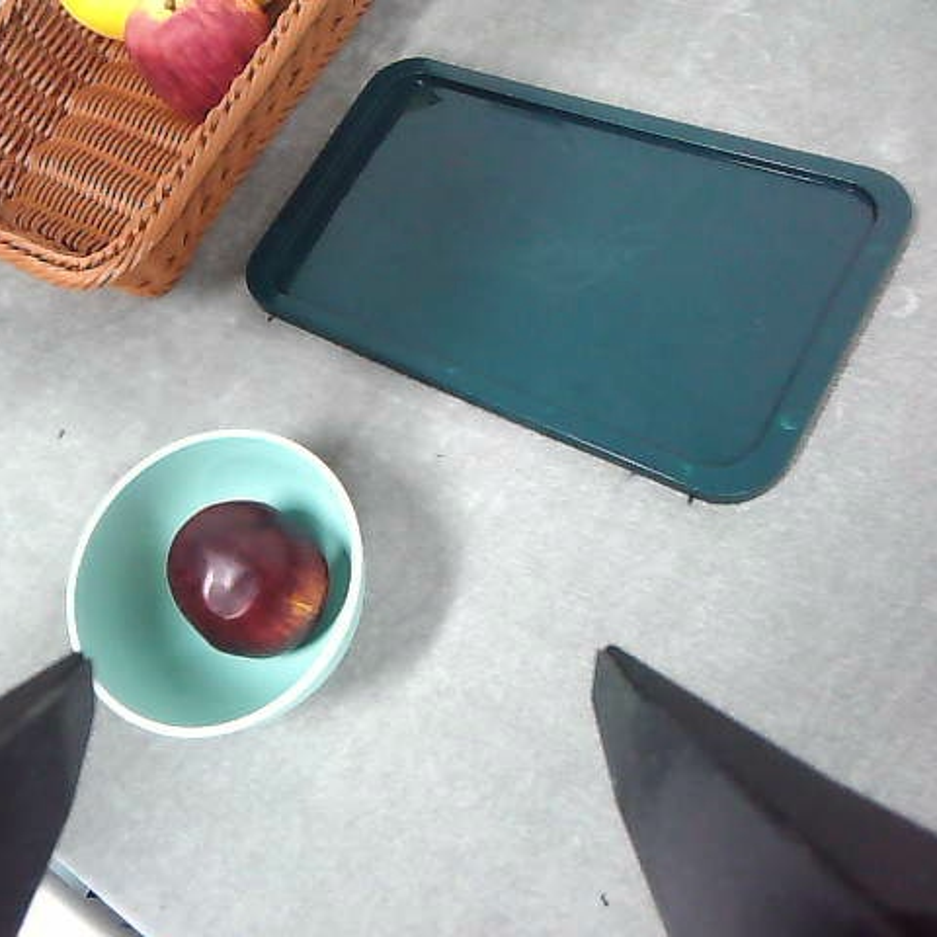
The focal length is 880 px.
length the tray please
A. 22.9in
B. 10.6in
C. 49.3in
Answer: B.
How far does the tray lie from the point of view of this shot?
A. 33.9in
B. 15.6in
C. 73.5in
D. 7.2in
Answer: B.
